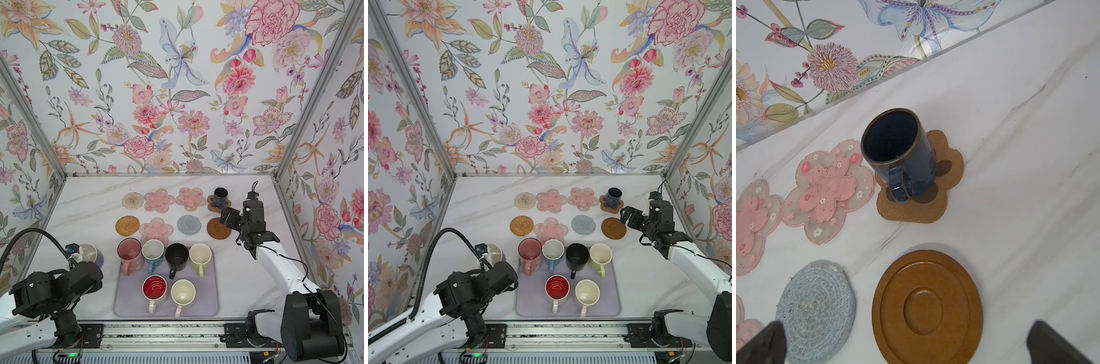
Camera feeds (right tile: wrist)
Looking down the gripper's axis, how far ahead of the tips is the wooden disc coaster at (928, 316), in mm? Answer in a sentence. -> The approach-axis offset between the TCP and the wooden disc coaster at (928, 316) is 100 mm.
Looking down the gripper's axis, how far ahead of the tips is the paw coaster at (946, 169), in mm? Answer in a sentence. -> The approach-axis offset between the TCP and the paw coaster at (946, 169) is 215 mm.
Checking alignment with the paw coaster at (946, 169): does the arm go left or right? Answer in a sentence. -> Compared with the jaws, the paw coaster at (946, 169) is off to the right.
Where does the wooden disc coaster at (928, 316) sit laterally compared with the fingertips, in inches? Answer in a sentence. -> In the left-right direction, the wooden disc coaster at (928, 316) is displaced from the claw by 1.0 in right.
